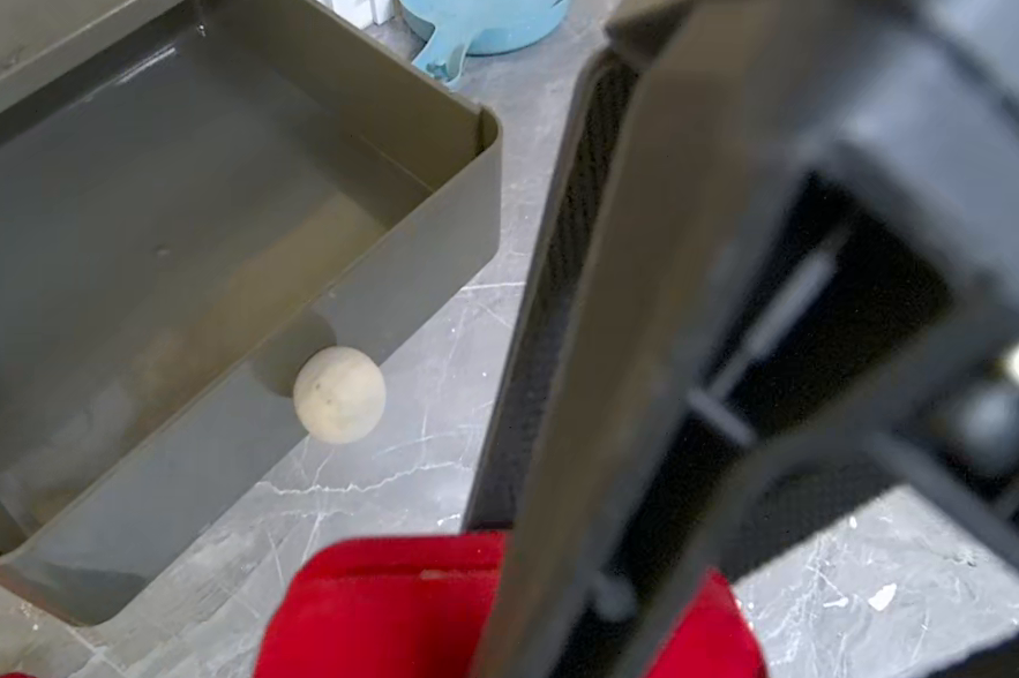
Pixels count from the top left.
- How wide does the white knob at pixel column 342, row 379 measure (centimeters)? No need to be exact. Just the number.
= 3
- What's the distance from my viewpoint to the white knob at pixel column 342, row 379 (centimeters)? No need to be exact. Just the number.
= 24
